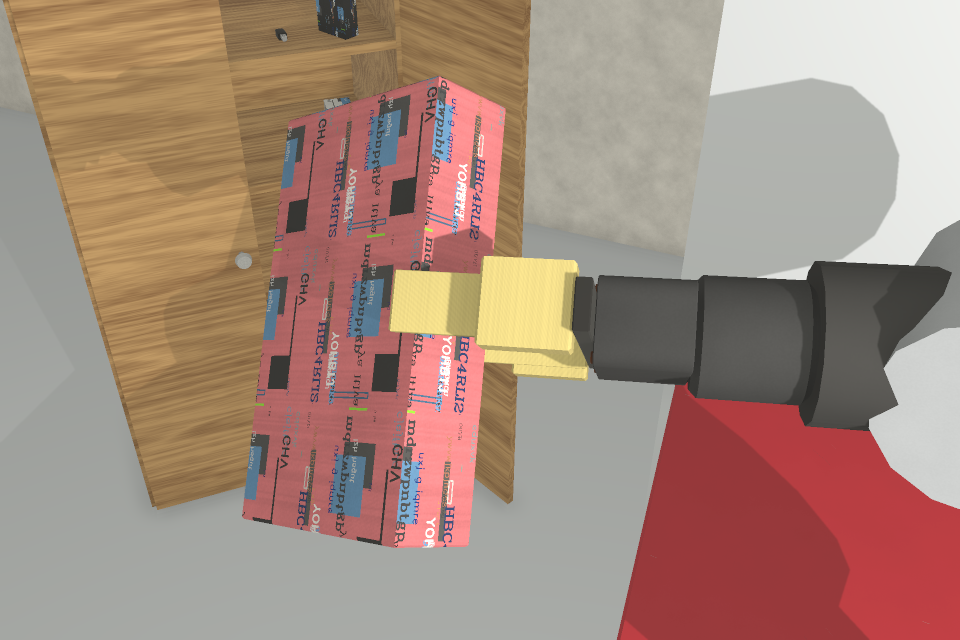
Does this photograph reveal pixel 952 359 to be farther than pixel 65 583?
No

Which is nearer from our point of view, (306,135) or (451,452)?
(451,452)

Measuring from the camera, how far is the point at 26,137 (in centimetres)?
312.6

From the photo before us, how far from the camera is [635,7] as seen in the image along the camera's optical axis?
2240 millimetres

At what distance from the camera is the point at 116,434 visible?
79.01 inches

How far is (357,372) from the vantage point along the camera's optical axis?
0.361 metres

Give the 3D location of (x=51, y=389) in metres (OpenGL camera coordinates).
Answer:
(-0.955, -0.155, -2.121)

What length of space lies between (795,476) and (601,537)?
1206 millimetres

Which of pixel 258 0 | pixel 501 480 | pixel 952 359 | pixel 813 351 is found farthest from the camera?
pixel 501 480

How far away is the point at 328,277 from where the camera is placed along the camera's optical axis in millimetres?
383

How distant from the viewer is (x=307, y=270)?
0.393 meters

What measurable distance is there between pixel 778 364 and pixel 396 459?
14.1 cm

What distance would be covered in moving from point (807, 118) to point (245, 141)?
1260mm

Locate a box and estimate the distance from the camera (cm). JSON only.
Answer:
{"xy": [329, 345], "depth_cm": 37.5}

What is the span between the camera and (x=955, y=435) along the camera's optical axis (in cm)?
32.7

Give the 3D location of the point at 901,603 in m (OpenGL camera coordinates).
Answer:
(0.241, -0.162, -0.544)

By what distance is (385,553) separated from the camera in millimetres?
1757

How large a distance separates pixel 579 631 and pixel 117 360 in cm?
91.1
